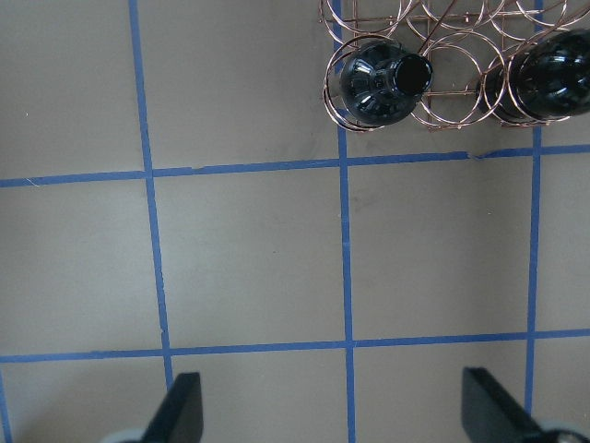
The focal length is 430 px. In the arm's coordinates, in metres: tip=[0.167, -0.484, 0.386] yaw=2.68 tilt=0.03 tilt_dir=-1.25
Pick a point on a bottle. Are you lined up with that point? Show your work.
Bottle: pixel (373, 97)
Going straight down, the gripper lands at: (314, 239)
Offset right in the image: about 0.049 m
Offset up in the image: about 0.140 m
Image right, in the arm's axes = (cos(yaw), sin(yaw)) = (cos(2.68), sin(2.68)) = (-0.895, 0.445)
Image up, in the arm's axes = (-sin(yaw), cos(yaw)) = (-0.445, -0.895)
Move = offset right * image right + offset up * image up = 0.049 * (-0.895, 0.445) + 0.140 * (-0.445, -0.895) = (-0.106, -0.103) m
Goal = tip + move = (0.167, -0.484) + (-0.106, -0.103) = (0.061, -0.587) m
Distance to move = sqrt((-0.106)^2 + (-0.103)^2) = 0.148 m
Lined up (within 0.02 m)? 0.148 >= 0.02, so no
